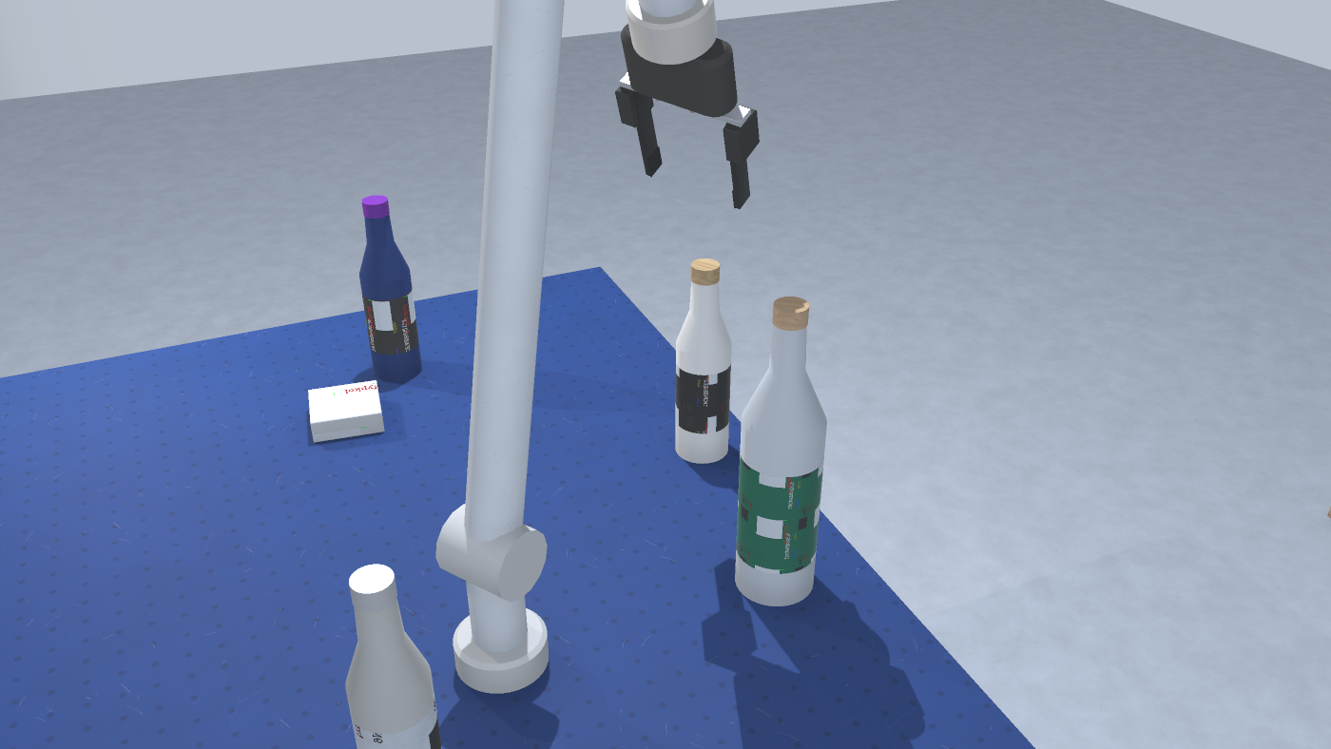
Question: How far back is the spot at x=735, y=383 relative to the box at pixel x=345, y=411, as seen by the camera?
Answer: Approximately 1.58 m

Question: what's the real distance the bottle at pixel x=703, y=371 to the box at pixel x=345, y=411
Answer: Approximately 0.42 m

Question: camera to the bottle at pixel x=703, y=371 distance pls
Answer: Approximately 1.23 m

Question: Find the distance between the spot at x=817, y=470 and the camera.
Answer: Approximately 1.03 m

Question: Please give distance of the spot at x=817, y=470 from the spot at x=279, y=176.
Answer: Approximately 3.55 m

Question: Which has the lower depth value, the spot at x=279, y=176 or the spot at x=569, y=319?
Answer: The spot at x=569, y=319

